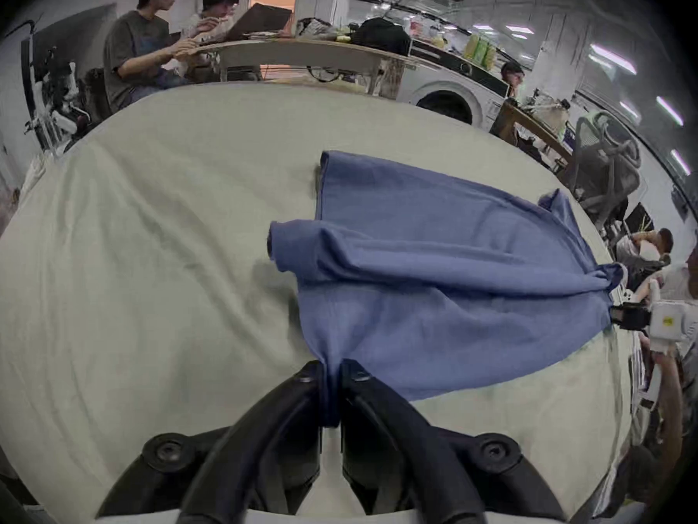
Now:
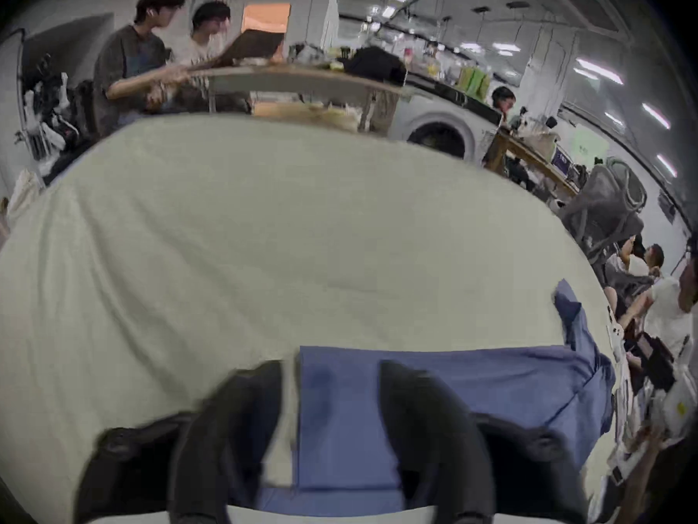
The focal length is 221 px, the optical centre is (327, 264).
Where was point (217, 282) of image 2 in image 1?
[228, 172]
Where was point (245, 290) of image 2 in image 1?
[250, 176]
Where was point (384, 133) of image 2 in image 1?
[392, 98]
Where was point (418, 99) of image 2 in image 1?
[424, 68]
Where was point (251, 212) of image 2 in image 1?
[261, 134]
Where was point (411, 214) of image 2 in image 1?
[405, 144]
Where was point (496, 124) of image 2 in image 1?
[503, 95]
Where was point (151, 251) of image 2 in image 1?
[172, 160]
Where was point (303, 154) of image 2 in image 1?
[309, 103]
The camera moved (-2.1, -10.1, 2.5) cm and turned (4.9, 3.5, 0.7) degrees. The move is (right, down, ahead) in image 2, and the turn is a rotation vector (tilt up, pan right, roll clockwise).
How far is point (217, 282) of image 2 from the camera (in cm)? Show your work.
In image 1: (228, 172)
Lens distortion: too large to triangulate
Depth by eye ≈ 19.4 cm
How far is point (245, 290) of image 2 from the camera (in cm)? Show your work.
In image 1: (250, 176)
Lens distortion: too large to triangulate
Depth by eye ≈ 19.5 cm
